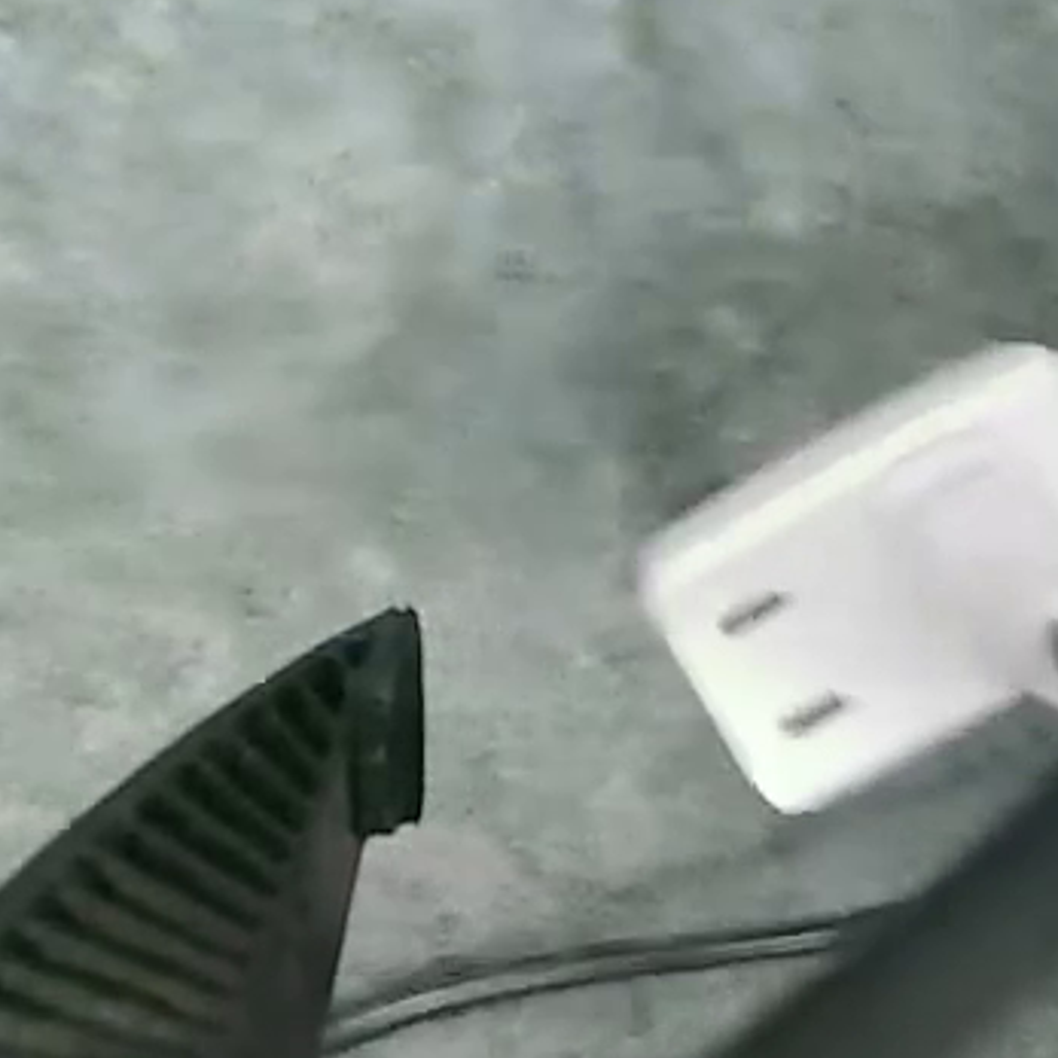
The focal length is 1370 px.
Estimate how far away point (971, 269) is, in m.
0.152
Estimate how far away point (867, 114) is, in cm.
15.0
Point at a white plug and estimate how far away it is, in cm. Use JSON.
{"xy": [858, 605], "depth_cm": 13.9}
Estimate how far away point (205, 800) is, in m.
0.102
